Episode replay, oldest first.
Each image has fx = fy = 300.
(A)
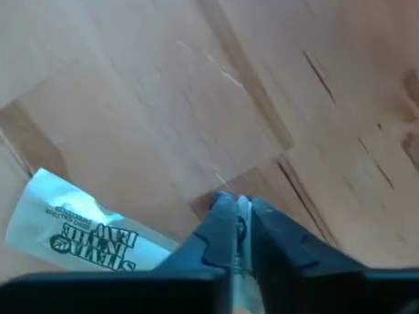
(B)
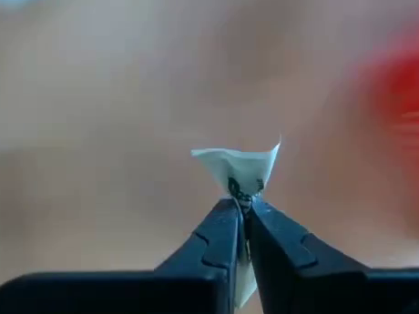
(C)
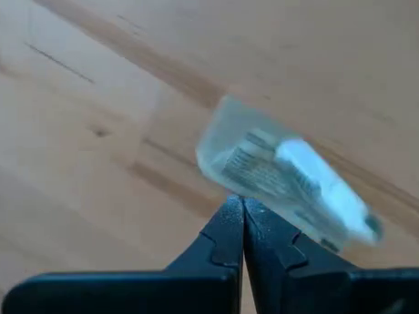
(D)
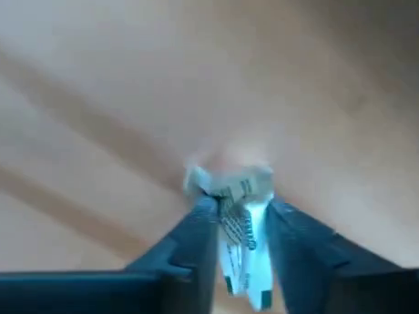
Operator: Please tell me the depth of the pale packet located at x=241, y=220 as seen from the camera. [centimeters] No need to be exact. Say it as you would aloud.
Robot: ten centimetres
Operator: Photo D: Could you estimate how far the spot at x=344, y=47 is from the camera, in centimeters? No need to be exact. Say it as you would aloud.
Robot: seven centimetres
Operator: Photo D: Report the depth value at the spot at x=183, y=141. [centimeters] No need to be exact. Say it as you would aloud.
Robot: nine centimetres
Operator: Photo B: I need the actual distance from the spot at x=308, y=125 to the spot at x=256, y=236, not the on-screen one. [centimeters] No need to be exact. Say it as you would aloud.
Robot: seven centimetres
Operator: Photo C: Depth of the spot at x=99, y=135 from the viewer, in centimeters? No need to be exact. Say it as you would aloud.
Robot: thirteen centimetres
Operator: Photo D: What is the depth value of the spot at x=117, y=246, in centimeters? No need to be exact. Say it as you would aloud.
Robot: twelve centimetres
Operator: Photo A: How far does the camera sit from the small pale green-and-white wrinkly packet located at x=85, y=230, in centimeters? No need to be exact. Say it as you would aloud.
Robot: eleven centimetres
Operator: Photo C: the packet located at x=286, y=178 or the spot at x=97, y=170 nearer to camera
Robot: the packet located at x=286, y=178
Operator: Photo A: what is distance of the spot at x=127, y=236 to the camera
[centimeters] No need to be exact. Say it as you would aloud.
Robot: eleven centimetres
